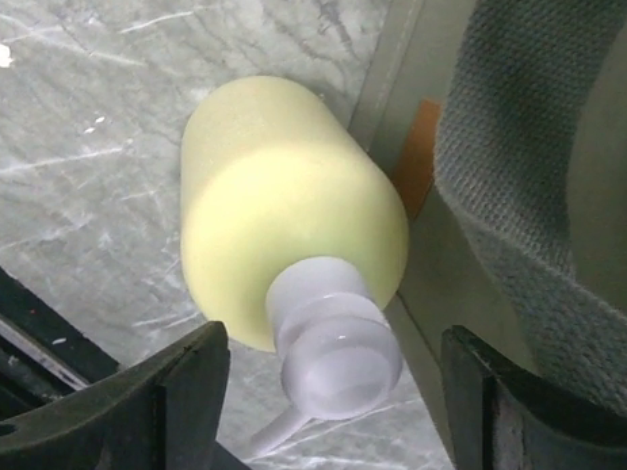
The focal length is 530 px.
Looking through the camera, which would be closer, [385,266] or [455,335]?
[455,335]

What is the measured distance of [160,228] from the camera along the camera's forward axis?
281 mm

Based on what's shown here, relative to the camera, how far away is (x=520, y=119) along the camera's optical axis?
0.402 feet

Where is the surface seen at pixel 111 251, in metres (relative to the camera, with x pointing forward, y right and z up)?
(0.282, -0.103, -0.009)

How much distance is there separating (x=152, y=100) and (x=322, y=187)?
0.426ft

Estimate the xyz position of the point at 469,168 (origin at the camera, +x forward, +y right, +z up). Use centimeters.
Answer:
(11.9, 3.5, 1.5)

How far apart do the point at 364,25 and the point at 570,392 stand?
20.9 centimetres

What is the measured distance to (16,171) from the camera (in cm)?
25.4

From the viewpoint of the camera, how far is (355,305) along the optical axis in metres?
0.132

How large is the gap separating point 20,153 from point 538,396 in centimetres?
24.5

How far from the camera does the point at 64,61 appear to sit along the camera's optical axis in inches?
9.34

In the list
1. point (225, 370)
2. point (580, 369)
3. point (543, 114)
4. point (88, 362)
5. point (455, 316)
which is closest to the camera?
point (580, 369)

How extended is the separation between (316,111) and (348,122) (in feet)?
0.225

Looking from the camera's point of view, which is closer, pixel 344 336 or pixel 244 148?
pixel 344 336

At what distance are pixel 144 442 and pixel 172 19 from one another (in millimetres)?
195

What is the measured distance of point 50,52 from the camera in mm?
235

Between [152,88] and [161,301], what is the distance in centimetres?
11.6

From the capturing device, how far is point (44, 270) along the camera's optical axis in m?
0.279

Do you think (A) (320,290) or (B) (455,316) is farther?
(B) (455,316)

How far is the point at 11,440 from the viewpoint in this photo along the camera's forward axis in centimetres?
6.9

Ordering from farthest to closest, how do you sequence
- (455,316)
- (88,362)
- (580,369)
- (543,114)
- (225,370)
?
(88,362) > (455,316) > (225,370) > (543,114) > (580,369)

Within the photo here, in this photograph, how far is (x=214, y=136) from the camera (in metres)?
0.193

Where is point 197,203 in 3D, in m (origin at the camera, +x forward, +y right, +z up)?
(0.163, -0.034, 0.009)
